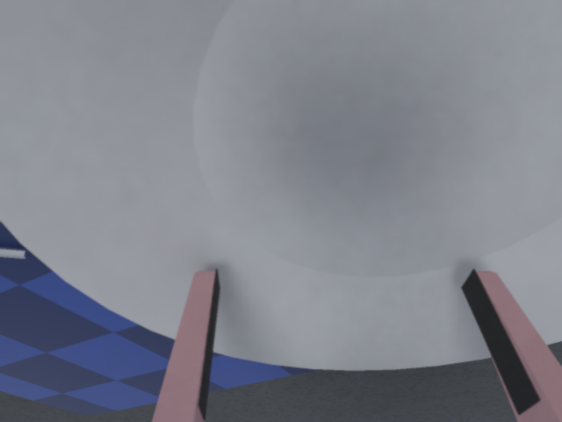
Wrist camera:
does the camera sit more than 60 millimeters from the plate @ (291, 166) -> yes
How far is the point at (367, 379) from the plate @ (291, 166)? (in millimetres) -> 194
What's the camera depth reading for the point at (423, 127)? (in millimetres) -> 94
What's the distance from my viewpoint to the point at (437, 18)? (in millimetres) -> 75
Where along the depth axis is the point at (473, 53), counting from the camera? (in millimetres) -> 80
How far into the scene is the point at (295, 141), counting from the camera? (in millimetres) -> 97
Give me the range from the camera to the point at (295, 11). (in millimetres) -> 74
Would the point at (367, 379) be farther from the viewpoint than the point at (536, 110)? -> yes
